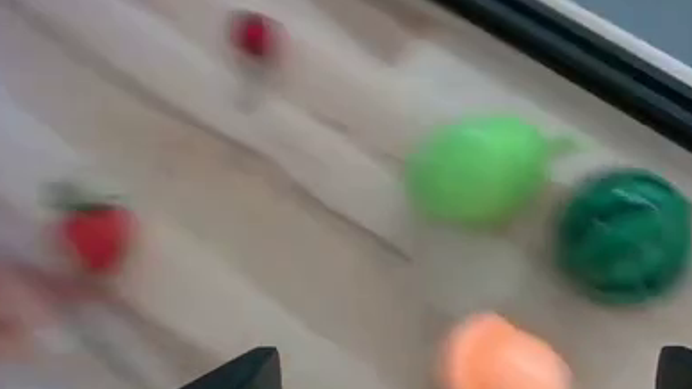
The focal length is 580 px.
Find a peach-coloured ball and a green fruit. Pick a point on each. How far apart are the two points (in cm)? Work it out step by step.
Peach-coloured ball: at (507, 375), depth ≈ 24.0 cm
Green fruit: at (625, 231), depth ≈ 23.2 cm
Difference in the image plane ≈ 7.5 cm
Depth difference = 24.0 - 23.2 = 0.8 cm
Straight-line distance = √(difference in the image plane² + depth difference²) = √(7.5² + 0.8²) = 7.5 cm
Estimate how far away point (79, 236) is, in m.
0.28
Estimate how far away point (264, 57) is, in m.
0.32
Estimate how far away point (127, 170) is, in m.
0.31
